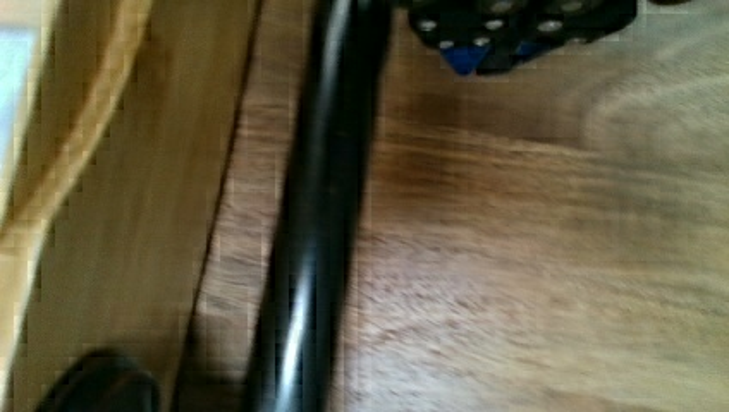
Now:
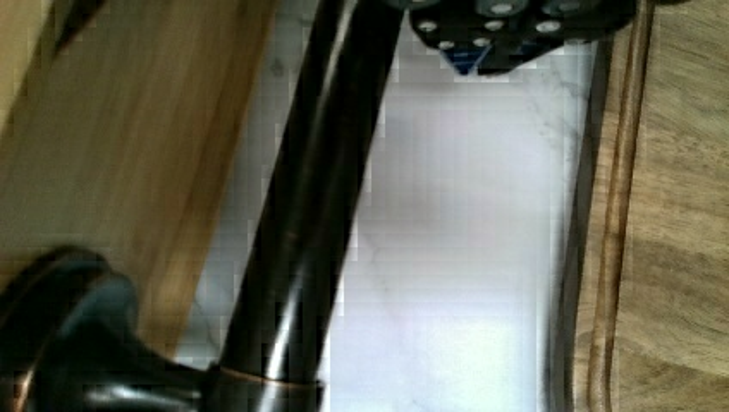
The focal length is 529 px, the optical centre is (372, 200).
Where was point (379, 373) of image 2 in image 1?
out of view
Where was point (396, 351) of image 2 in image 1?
out of view
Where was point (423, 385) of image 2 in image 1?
out of view
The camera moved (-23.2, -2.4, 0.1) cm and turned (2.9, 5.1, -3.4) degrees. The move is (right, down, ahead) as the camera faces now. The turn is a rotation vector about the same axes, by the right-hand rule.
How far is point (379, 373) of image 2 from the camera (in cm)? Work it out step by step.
In image 1: out of view, so can't triangulate
Depth ≈ 20.0 cm
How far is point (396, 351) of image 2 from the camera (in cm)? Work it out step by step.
In image 1: out of view, so can't triangulate
Depth ≈ 20.2 cm
